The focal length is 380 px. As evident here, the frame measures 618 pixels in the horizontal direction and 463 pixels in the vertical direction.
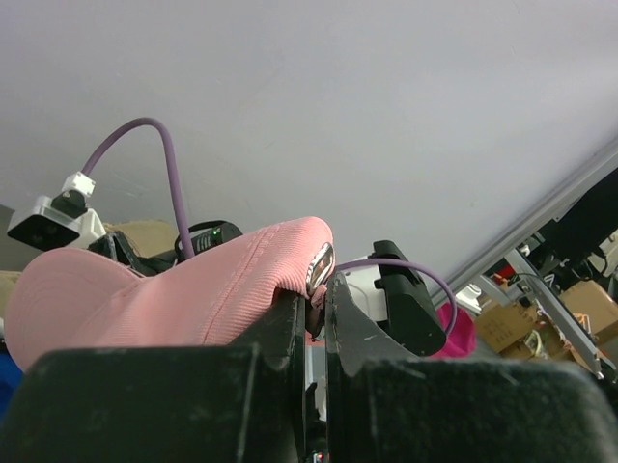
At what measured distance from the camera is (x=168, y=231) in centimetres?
63.8

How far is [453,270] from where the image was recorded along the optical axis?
2.893ft

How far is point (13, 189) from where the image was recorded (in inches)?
27.24

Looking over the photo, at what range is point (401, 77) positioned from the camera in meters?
0.622

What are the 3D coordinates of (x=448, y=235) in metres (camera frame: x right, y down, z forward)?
(0.293, 0.008, 0.820)

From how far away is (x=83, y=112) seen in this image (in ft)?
2.034

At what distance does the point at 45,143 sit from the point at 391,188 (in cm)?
62.8

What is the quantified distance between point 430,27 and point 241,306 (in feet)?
2.007

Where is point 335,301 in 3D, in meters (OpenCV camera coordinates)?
(0.006, 0.020, 0.108)

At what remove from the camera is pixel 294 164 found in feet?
2.298

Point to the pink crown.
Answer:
[175,290]

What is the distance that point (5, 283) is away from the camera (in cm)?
47.8

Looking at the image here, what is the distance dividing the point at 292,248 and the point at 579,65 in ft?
2.390

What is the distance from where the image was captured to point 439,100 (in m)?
0.647

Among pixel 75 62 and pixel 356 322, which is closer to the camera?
pixel 356 322

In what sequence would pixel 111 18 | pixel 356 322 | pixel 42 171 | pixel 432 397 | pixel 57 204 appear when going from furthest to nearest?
pixel 42 171 > pixel 111 18 > pixel 57 204 > pixel 356 322 > pixel 432 397

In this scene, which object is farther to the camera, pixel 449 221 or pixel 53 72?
pixel 449 221

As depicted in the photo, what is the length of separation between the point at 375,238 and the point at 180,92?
471 millimetres
